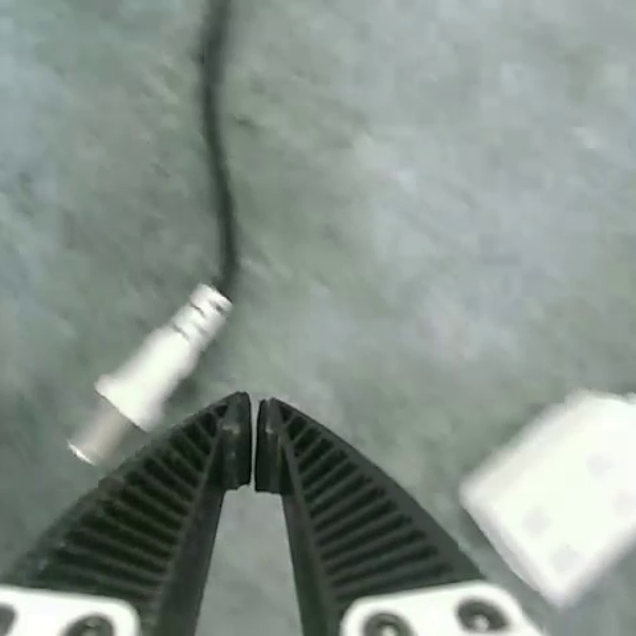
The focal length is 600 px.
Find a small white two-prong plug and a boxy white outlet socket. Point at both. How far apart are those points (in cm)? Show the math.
Small white two-prong plug: at (151, 371), depth ~ 16.8 cm
Boxy white outlet socket: at (575, 493), depth ~ 15.8 cm
Difference across the image ~ 11.7 cm
Depth difference = 16.8 - 15.8 = 1.0 cm
Straight-line distance = sqrt(difference across the image**2 + depth difference**2) = sqrt(11.7**2 + 1.0**2) = 11.7 cm
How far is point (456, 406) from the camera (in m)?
0.180
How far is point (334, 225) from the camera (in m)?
0.179
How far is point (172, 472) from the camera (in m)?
0.102
